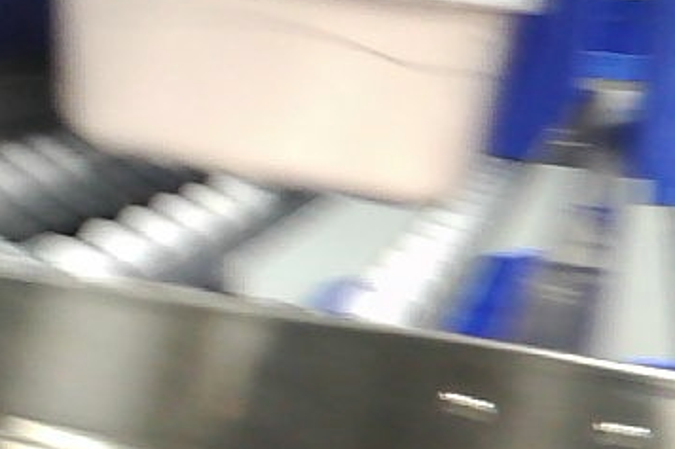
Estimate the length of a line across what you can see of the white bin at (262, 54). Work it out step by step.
Physical span ≈ 29.3 cm
Edges: (55, 21), (493, 92)
Apparent span = √((493 - 55)² + (92 - 21)²) = 444 px
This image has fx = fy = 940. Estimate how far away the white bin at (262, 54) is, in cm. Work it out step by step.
Distance from the camera = focal length · physical span / apparent span = 940 · 29.3 / 444 = 62.0 cm
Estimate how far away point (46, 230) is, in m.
0.570
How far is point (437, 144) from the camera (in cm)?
60.2
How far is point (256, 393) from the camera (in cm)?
35.6
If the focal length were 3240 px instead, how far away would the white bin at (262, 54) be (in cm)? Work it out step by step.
Distance from the camera = focal length · physical span / apparent span = 3240 · 29.3 / 444 = 213.8 cm
